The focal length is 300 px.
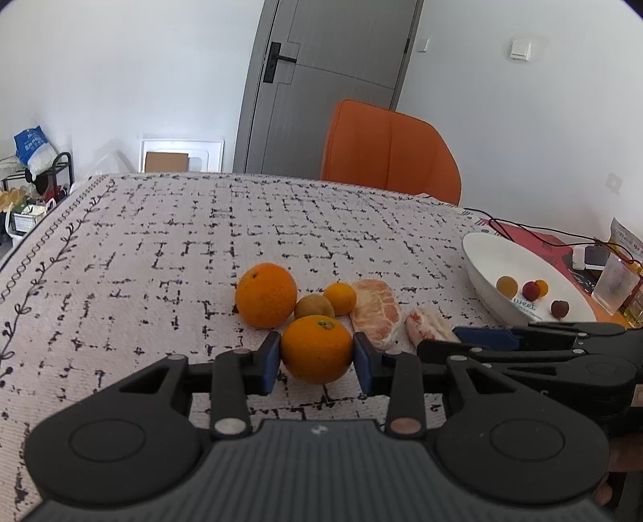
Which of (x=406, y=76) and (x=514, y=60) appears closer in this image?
(x=514, y=60)

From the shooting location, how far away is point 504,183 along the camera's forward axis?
94.2 cm

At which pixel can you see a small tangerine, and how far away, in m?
(340, 298), 0.214 m

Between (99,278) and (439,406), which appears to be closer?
(439,406)

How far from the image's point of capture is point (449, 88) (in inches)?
45.48

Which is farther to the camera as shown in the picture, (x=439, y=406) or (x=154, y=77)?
(x=154, y=77)

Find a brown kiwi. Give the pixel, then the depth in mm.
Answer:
(314, 306), 191 mm

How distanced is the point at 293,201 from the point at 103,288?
259 mm

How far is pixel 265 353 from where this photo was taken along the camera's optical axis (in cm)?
11.4

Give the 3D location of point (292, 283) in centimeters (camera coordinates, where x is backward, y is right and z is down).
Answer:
(-19.3, -1.7, 1.0)

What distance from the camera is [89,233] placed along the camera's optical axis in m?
0.233

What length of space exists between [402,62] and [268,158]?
1.002 meters

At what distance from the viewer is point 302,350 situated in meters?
0.130

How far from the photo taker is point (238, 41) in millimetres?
1160

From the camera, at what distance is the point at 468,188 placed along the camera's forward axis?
1.129 m

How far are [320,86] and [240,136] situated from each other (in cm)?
51.6

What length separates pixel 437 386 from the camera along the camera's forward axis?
91 millimetres

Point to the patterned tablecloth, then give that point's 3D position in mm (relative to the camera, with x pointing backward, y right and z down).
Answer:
(161, 257), at (-226, -132, -9)

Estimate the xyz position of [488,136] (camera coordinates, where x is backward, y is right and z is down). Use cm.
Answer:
(-98.5, 69.1, -53.4)

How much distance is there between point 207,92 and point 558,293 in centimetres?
162.5

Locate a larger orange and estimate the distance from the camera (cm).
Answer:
[266, 294], 17.9 cm
